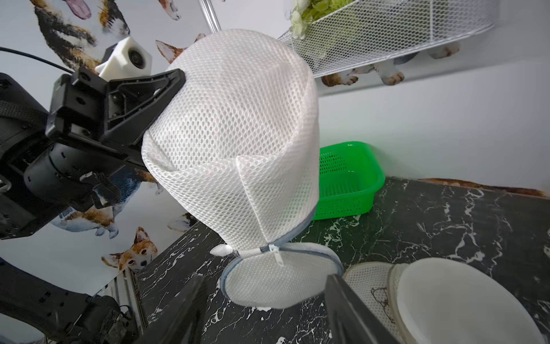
Compared with the surface at (494, 220), is the surface at (186, 37) farther from the camera? Write 1 for yes and 0 for no. Answer: 1
What's the camera's distance to the surface at (495, 103)? Answer: ~39.4 cm
What's the depth to the surface at (91, 28)? Answer: ~57.2 cm
